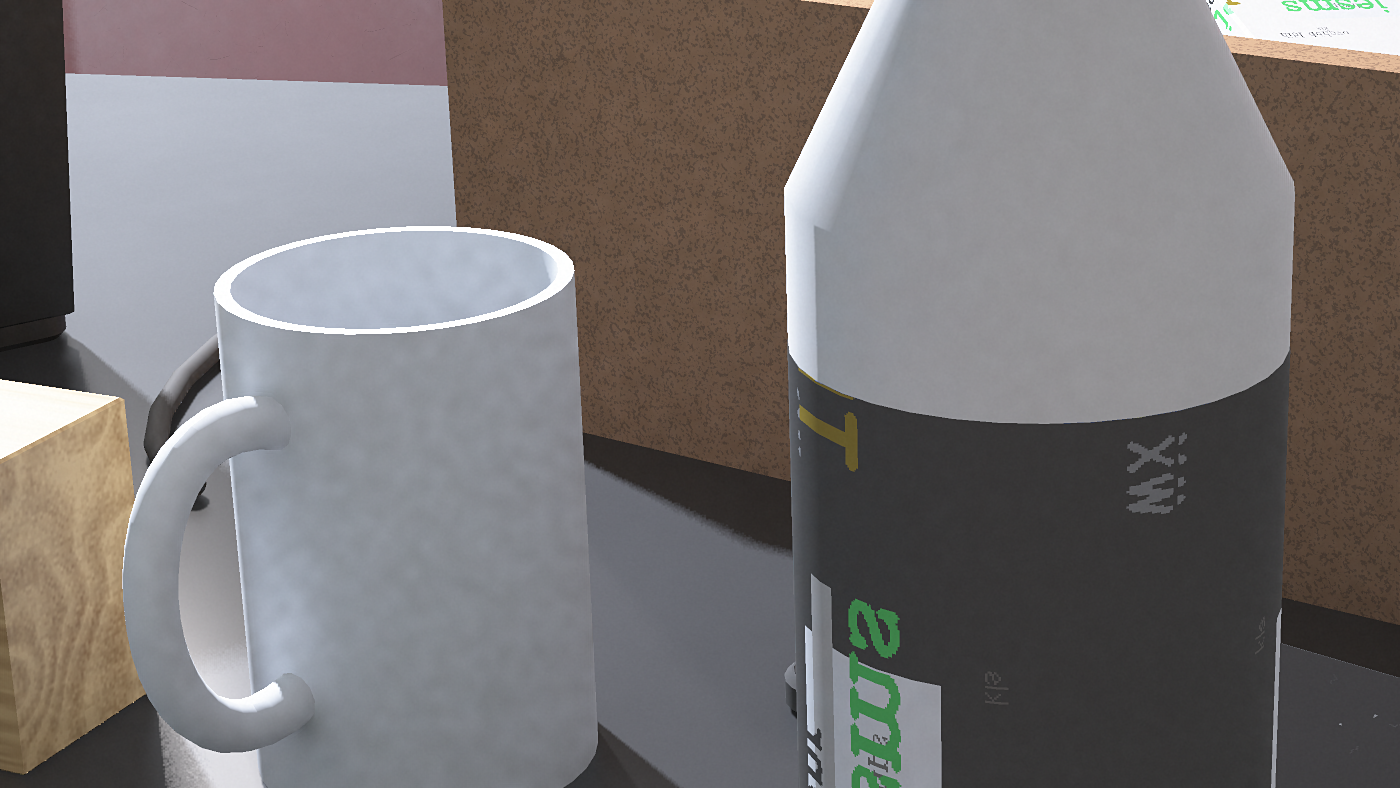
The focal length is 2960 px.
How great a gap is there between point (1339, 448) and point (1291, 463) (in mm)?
12

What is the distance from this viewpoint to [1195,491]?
38.7cm

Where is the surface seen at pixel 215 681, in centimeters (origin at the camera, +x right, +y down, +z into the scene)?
(-10.2, 6.1, 62.6)

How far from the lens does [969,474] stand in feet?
1.257

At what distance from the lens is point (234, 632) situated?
0.650 metres

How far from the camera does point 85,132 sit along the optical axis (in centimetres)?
107.6

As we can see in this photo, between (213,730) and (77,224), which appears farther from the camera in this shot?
(77,224)

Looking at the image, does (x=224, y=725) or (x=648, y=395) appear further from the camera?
(x=648, y=395)

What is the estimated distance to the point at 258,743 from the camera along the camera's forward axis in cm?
54.9

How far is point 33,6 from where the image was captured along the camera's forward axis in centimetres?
79.8

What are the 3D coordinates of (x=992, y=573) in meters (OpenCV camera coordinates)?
(0.038, 0.023, 0.387)

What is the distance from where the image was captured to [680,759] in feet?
1.917

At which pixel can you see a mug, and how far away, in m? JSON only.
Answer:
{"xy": [387, 517], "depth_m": 0.540}

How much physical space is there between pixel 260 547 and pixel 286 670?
0.024 m

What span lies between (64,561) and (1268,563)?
0.907 ft

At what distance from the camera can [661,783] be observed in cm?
57.5

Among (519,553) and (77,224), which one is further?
(77,224)

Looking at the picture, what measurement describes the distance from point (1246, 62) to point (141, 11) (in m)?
3.455
